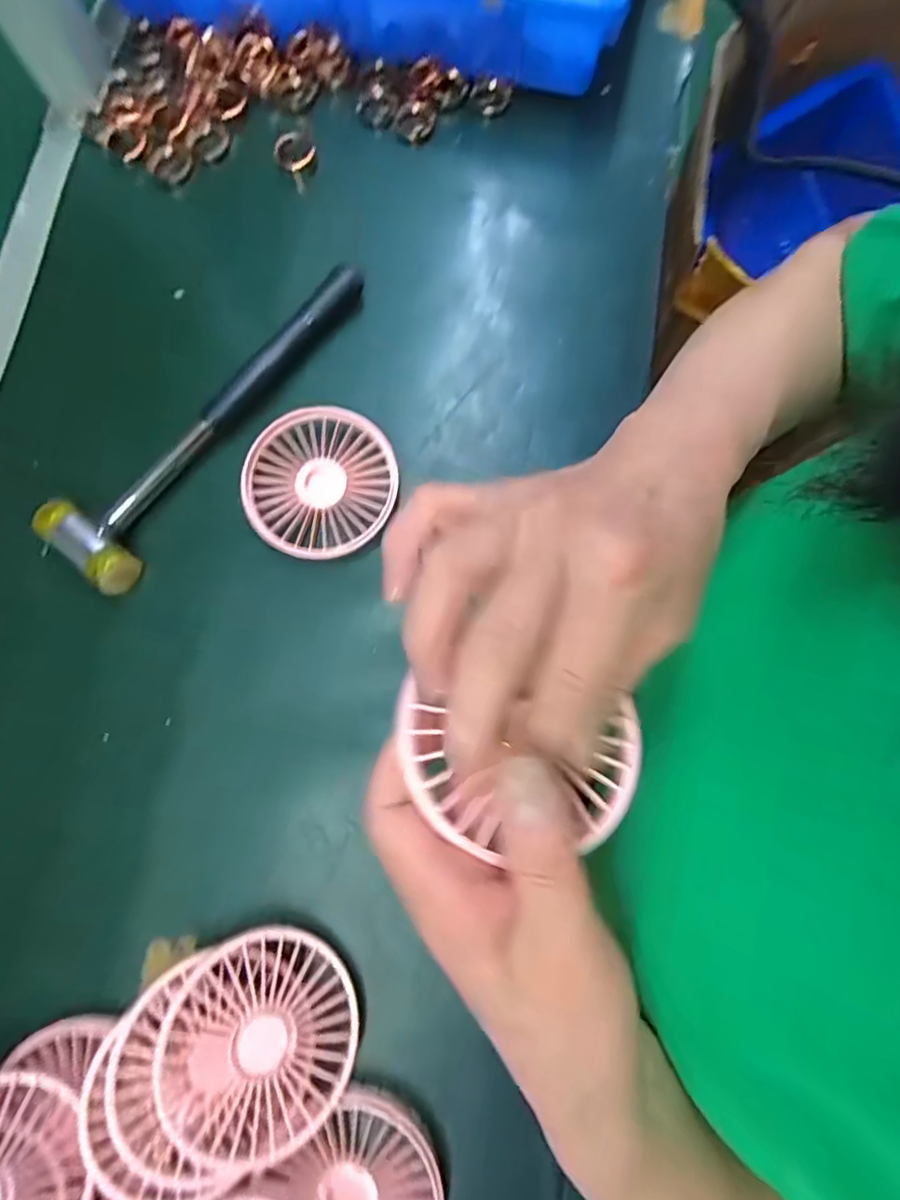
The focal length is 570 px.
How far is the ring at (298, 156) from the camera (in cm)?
38.0
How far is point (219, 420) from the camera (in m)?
0.331
